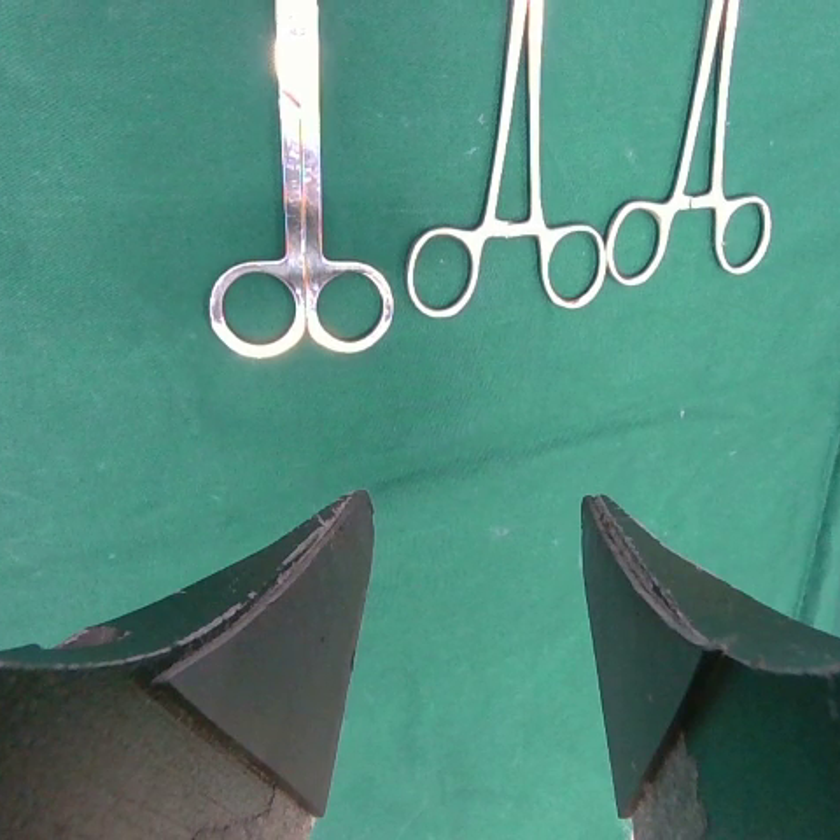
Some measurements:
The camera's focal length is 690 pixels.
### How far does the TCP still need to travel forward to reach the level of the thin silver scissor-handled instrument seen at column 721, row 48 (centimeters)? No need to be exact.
15

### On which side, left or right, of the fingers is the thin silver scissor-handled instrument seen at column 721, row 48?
right

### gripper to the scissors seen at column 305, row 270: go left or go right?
left

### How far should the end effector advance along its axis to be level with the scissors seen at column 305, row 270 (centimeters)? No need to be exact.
8

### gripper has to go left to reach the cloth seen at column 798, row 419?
no

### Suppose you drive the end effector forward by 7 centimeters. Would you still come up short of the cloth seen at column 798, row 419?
yes

